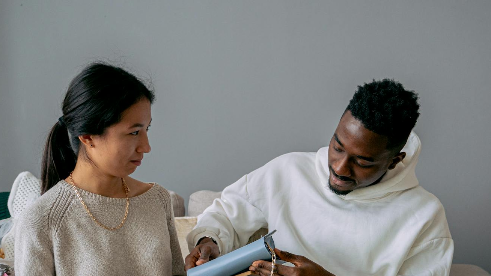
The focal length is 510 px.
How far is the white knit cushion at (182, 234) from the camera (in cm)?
177.8
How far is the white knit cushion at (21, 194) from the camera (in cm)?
178.0
